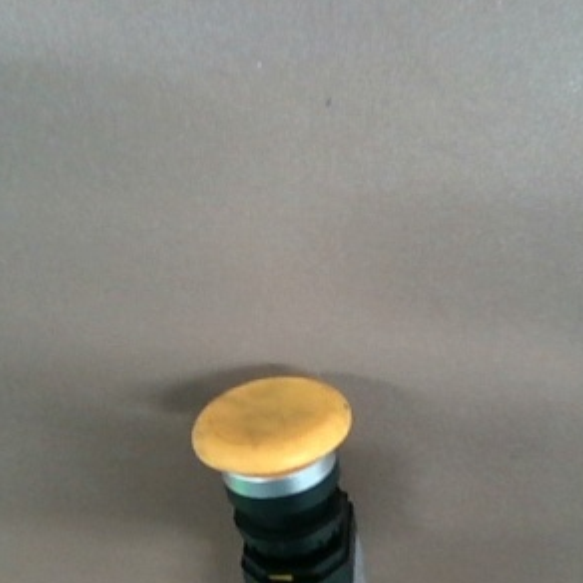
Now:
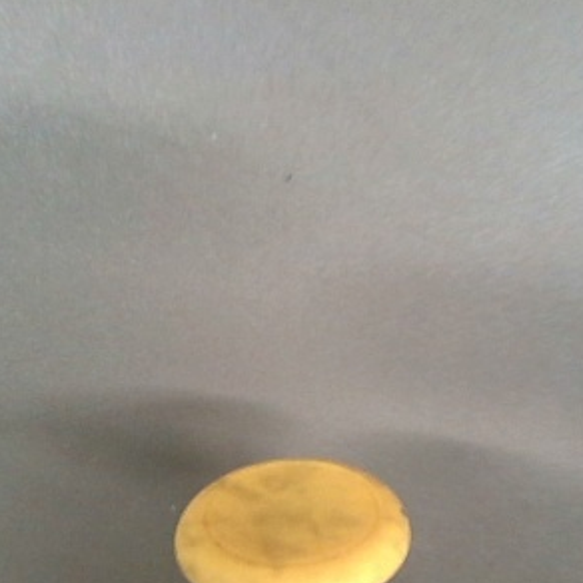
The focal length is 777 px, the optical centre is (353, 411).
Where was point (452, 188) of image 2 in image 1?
[479, 108]
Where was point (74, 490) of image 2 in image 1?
[135, 400]
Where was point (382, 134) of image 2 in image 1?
[414, 58]
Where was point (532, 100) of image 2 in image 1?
[552, 23]
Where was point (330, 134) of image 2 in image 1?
[366, 59]
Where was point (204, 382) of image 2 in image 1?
[253, 296]
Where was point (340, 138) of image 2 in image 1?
[376, 63]
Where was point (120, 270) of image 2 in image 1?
[174, 193]
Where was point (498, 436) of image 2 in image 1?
[520, 339]
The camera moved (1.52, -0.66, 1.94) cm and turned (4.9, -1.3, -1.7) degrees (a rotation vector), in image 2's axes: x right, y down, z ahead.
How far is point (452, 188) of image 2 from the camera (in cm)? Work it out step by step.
Same point in image 1: (479, 108)
Lens distortion: small
Without the rotation = (479, 108) rotated by (-4.9, 1.3, 1.7) degrees = (501, 185)
Shift in x = 501 - 452 = 49 px
Pixels from centre = 501 - 353 = 148 px
Depth = (focal length × move right - pixels from centre × move ahead) / shift = (777 × 1.52 - 148 × 1.94) / 49 = (1181.04 - 287.12) / 49 = 893.92 / 49 = 18.2 cm
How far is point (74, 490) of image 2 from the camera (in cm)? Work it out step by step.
Same point in image 1: (135, 400)
Lens distortion: small
Without the rotation = (135, 400) rotated by (-4.9, 1.3, 1.7) degrees = (153, 460)
Shift in x = 153 - 74 = 79 px
Pixels from centre = 153 - 353 = -200 px
Depth = (focal length × move right - pixels from centre × move ahead) / shift = (777 × 1.52 - (-200) × 1.94) / 79 = (1181.04 - (-388)) / 79 = 1569.04 / 79 = 19.9 cm
